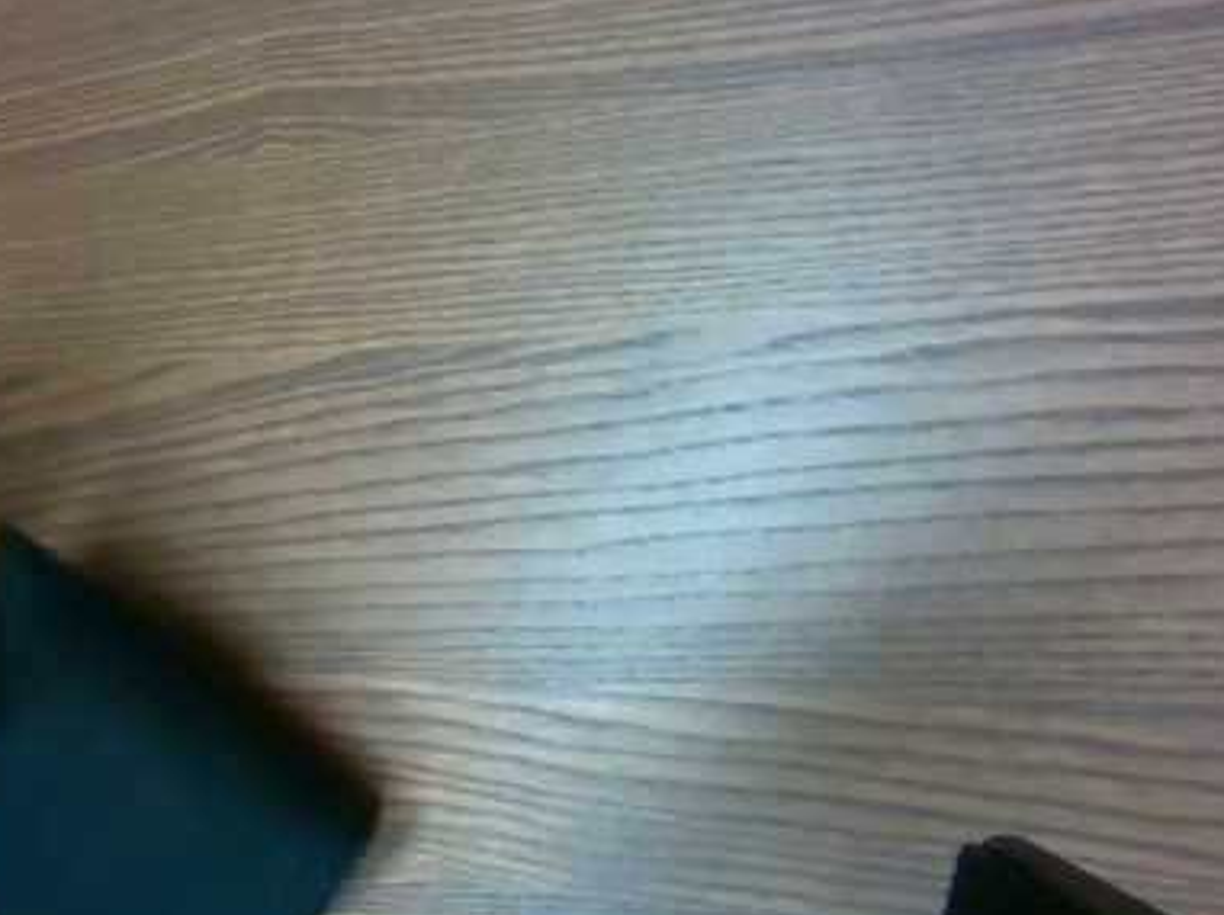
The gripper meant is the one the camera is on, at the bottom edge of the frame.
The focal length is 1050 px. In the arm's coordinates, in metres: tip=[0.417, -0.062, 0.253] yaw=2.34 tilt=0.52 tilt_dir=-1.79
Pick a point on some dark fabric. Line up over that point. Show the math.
Dark fabric: at (159, 826)
Spot straight below the gripper: (705, 614)
Offset right in the image ≈ -0.195 m
Offset up in the image ≈ -0.083 m
Image right, in the arm's axes = (cos(yaw), sin(yaw)) = (cos(2.34), sin(2.34)) = (-0.696, 0.718)
Image up, in the arm's axes = (-sin(yaw), cos(yaw)) = (-0.718, -0.696)
Move = offset right · image right + offset up · image up = -0.195 · (-0.696, 0.718) + (-0.083) · (-0.718, -0.696) = (0.195, -0.082) m
Goal = tip + move = (0.417, -0.062) + (0.195, -0.082) = (0.612, -0.144) m
Distance to move = √(0.195² + (-0.082)²) = 0.212 m
Lined up before moving (within 0.02 m)? 0.212 ≥ 0.02, so no
